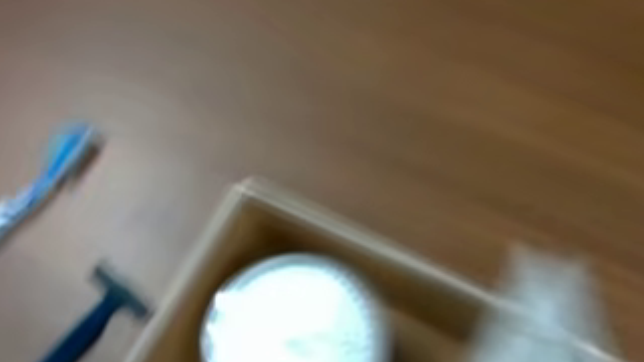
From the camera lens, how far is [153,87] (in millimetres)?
462

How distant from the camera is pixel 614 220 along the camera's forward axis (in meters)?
0.391

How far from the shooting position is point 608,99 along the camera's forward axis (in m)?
0.424

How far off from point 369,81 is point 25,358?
27.4 cm

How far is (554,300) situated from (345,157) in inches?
6.16

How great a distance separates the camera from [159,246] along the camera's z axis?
1.358 ft

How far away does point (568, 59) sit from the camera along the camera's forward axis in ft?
1.441

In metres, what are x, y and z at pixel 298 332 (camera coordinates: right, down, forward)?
(-0.010, 0.070, 0.302)

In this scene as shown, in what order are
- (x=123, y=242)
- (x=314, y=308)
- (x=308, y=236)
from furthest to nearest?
1. (x=123, y=242)
2. (x=308, y=236)
3. (x=314, y=308)

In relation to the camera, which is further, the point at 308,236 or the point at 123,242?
the point at 123,242

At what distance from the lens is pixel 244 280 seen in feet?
1.021

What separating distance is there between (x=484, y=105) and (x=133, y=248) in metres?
0.244

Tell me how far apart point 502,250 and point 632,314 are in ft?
0.271

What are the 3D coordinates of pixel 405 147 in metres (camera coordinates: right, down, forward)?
(0.055, -0.022, 0.425)

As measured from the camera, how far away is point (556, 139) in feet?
1.367

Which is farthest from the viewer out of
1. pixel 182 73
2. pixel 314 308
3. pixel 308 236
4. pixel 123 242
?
pixel 182 73

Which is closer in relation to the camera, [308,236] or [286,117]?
[308,236]

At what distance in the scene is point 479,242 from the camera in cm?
39.5

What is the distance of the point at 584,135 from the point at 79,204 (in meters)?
0.330

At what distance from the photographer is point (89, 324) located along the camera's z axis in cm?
39.2

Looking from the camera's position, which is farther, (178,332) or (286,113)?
(286,113)

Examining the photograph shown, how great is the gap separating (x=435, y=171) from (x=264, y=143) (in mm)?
114

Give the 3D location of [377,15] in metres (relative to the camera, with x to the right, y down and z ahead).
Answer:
(0.041, -0.120, 0.469)
